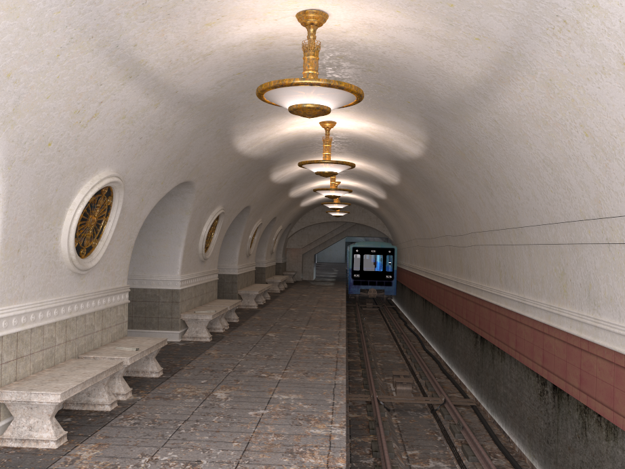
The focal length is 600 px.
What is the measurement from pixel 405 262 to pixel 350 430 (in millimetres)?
15934

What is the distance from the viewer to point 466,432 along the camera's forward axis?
8.93 metres

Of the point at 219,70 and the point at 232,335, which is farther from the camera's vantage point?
the point at 232,335

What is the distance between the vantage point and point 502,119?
20.9 ft

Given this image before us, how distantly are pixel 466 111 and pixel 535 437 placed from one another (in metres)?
4.42

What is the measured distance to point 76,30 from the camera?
4.49 m

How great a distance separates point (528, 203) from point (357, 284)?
20.0 m

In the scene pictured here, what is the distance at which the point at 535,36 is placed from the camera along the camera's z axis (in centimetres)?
449

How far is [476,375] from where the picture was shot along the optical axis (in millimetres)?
11606

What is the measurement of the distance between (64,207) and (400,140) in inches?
241

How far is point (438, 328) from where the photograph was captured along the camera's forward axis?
16.4 meters

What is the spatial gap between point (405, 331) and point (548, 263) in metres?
13.9

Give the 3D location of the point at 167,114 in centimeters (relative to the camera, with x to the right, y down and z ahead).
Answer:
(-168, -140, 701)

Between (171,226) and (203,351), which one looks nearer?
(203,351)

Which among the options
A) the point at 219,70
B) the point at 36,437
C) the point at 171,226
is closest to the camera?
the point at 36,437

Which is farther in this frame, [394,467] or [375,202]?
[375,202]

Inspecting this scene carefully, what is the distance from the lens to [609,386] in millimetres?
5604

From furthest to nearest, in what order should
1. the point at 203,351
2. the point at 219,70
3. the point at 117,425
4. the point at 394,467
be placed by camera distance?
the point at 203,351 > the point at 394,467 > the point at 219,70 > the point at 117,425

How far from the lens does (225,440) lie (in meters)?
5.65

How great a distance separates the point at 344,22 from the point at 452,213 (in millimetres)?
7058

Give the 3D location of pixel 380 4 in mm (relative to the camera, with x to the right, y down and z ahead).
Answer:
(588, -1984, 5218)

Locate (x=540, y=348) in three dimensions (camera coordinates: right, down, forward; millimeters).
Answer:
(2897, 1442, 7606)

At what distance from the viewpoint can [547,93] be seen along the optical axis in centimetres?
511
